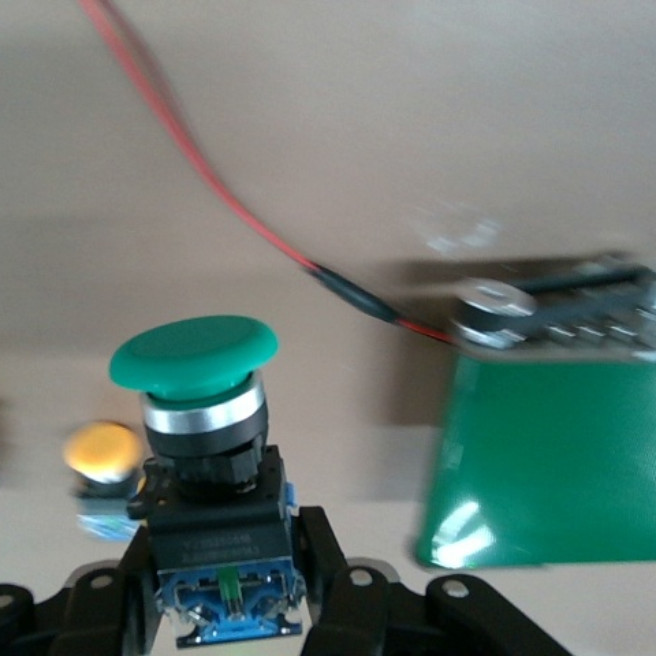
A gripper closing on the yellow-capped button near (105, 451) needs an opening of about 4.2 centimetres.
Of the yellow-capped button near (105, 451) and the green-capped button near (196, 358), the one sitting further away is the yellow-capped button.
A string stretched from the green-capped button near (196, 358) to the yellow-capped button near (105, 451) would measure 22.9 centimetres.
